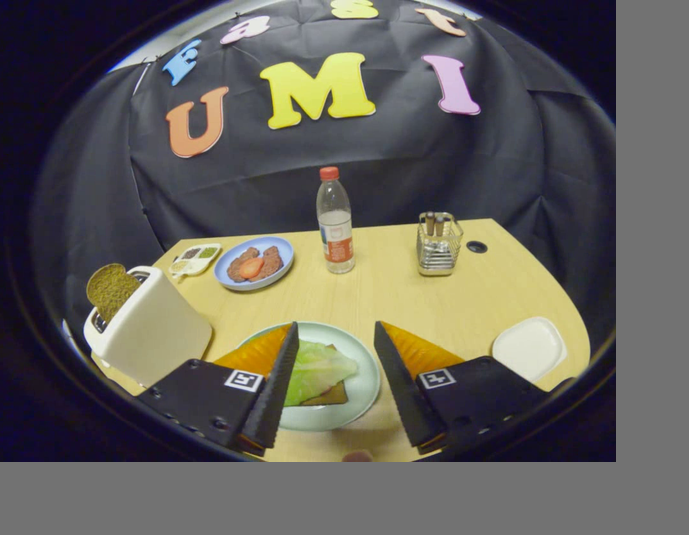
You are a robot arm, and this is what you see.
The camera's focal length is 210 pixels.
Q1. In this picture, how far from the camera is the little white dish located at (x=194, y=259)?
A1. 0.570 metres.

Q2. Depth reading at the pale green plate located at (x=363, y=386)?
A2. 0.169 metres.

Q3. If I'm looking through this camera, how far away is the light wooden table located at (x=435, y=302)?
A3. 0.277 metres.

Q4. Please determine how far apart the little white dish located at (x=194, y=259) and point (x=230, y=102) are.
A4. 0.654 metres.

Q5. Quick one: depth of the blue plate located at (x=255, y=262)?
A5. 0.475 metres.

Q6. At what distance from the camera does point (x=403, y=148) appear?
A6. 0.563 metres.

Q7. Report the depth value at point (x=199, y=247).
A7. 0.636 metres.

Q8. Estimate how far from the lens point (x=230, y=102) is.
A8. 0.590 metres.

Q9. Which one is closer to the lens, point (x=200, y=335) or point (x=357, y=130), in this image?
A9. Point (x=200, y=335).

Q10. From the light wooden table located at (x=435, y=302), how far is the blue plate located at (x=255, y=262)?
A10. 0.391 metres.

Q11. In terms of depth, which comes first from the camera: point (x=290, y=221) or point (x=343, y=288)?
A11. Point (x=343, y=288).

